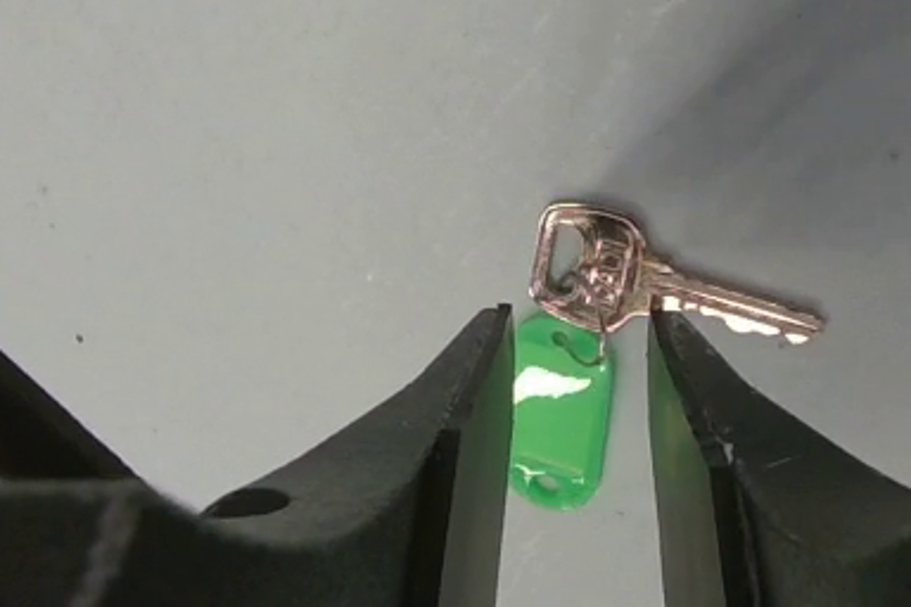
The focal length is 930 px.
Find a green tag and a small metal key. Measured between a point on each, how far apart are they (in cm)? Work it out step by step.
Green tag: at (563, 387), depth: about 18.2 cm
Small metal key: at (615, 283), depth: about 17.1 cm
Difference in the image plane: about 2.3 cm
Depth difference = 18.2 - 17.1 = 1.1 cm
Distance = sqrt(difference in the image plane^2 + depth difference^2) = sqrt(2.3^2 + 1.1^2) = 2.5 cm
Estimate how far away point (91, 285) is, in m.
0.216
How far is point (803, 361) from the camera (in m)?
0.169
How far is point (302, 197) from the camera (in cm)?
18.6
